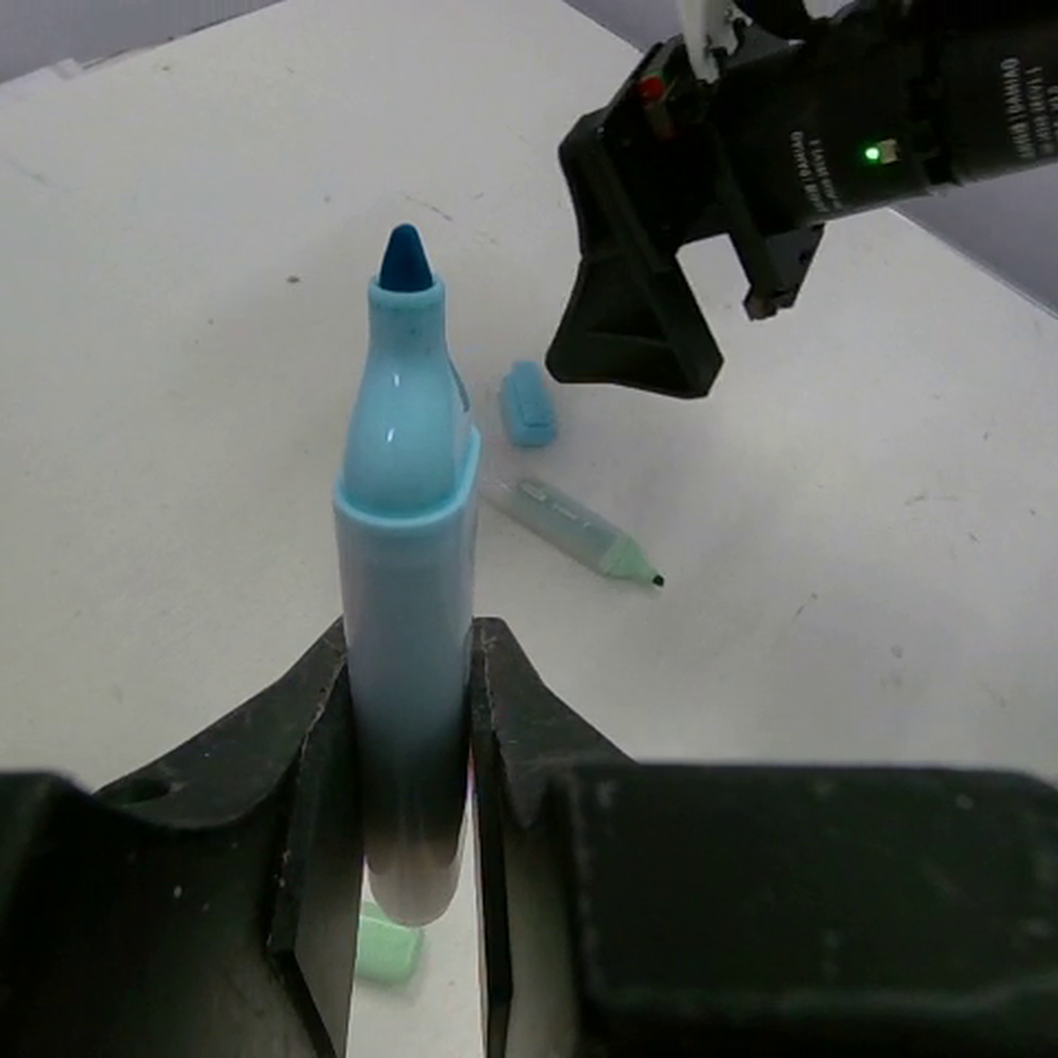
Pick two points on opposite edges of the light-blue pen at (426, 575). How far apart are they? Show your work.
Real size ≈ 1.5 cm
Opposite edges: (341, 572), (473, 577)
Apparent size = sqrt((473 - 341)^2 + (577 - 572)^2) = 132 px
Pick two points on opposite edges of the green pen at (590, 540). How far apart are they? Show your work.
Real size ≈ 9.8 cm
Opposite edges: (495, 477), (660, 587)
Apparent size = sqrt((660 - 495)^2 + (587 - 477)^2) = 198 px
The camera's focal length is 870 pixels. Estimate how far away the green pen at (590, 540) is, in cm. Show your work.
Distance = focal length * real size / apparent size = 870 * 9.8 / 198 = 43.1 cm
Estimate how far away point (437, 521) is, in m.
0.087
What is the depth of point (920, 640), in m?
0.437
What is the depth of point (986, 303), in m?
0.589
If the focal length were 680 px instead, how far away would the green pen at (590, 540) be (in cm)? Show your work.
Distance = focal length * real size / apparent size = 680 * 9.8 / 198 = 33.7 cm
